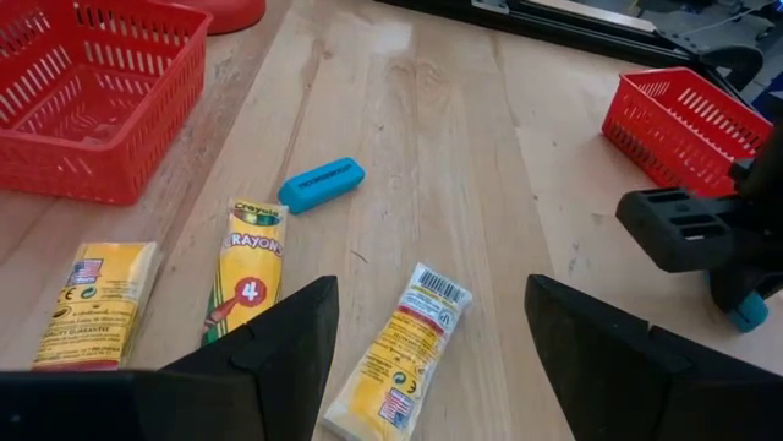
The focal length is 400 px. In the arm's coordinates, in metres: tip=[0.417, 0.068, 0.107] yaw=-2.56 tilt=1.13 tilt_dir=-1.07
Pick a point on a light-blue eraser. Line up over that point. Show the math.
Light-blue eraser: at (313, 188)
Going straight down, the gripper lands at: (383, 405)
Error right in the picture ~ -0.049 m
Error up in the picture ~ 0.130 m
Picture right, in the arm's axes = (cos(yaw), sin(yaw)) = (cos(-2.56), sin(-2.56)) = (-0.836, -0.549)
Picture up, in the arm's axes = (-sin(yaw), cos(yaw)) = (0.549, -0.836)
Move = error right * picture right + error up * picture up = -0.049 * (-0.836, -0.549) + 0.130 * (0.549, -0.836) = (0.112, -0.082) m
New position = tip + move = (0.417, 0.068) + (0.112, -0.082) = (0.529, -0.014) m
Distance to move = sqrt(0.112**2 + (-0.082)**2) = 0.139 m
Lined up before moving (within 0.02 m)? 0.139 >= 0.02, so no
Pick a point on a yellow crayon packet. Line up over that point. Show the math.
Yellow crayon packet: at (248, 275)
Going straight down, the gripper lands at: (383, 405)
Error right in the picture ~ -0.069 m
Error up in the picture ~ 0.053 m
Picture right, in the arm's axes = (cos(yaw), sin(yaw)) = (cos(-2.56), sin(-2.56)) = (-0.836, -0.549)
Picture up, in the arm's axes = (-sin(yaw), cos(yaw)) = (0.549, -0.836)
Move = error right * picture right + error up * picture up = -0.069 * (-0.836, -0.549) + 0.053 * (0.549, -0.836) = (0.087, -0.006) m
New position = tip + move = (0.417, 0.068) + (0.087, -0.006) = (0.504, 0.062) m
Distance to move = sqrt(0.087**2 + (-0.006)**2) = 0.087 m
Lined up before moving (within 0.02 m)? 0.087 >= 0.02, so no
